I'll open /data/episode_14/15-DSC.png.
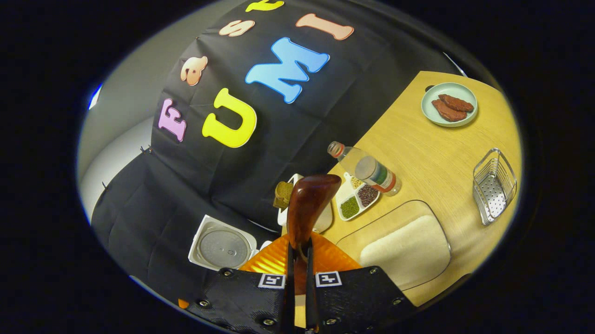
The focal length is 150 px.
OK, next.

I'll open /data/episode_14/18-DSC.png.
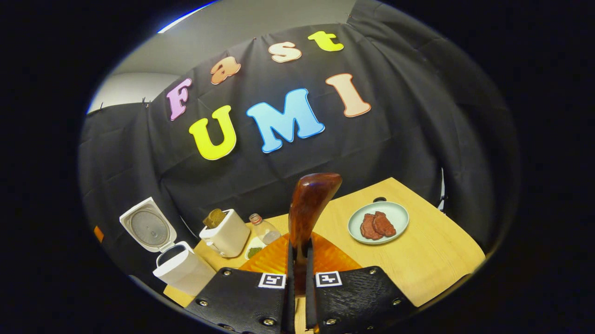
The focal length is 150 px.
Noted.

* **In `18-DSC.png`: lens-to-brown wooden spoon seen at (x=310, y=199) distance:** 88 mm
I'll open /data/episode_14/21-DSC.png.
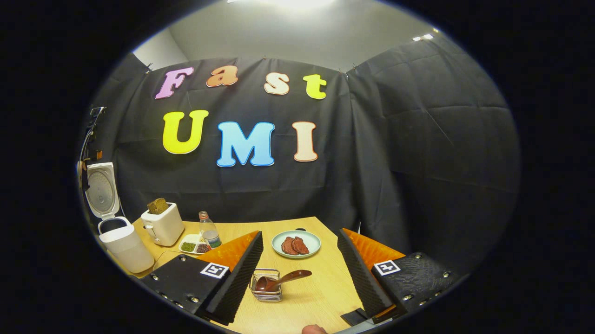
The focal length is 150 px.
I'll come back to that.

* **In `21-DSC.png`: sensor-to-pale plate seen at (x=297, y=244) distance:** 524 mm
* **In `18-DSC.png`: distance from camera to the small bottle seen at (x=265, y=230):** 370 mm
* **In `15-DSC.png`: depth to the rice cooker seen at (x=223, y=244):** 426 mm
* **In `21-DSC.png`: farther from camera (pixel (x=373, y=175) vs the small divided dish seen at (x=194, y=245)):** Pixel (x=373, y=175)
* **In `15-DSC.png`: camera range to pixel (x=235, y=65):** 541 mm
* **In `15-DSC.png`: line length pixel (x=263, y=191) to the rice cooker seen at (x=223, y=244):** 544 mm
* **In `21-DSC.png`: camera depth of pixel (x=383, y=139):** 813 mm
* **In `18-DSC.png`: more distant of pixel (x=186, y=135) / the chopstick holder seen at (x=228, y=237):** Pixel (x=186, y=135)
